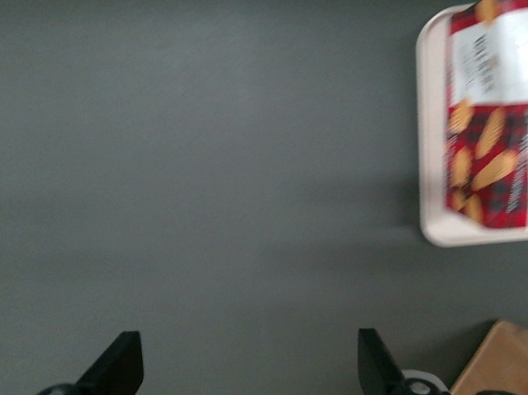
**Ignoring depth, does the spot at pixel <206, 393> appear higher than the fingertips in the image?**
No.

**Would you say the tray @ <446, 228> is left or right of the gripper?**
Right.

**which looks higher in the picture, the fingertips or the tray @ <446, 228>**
The tray @ <446, 228>.

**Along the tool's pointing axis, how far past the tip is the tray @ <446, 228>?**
11.6 inches.

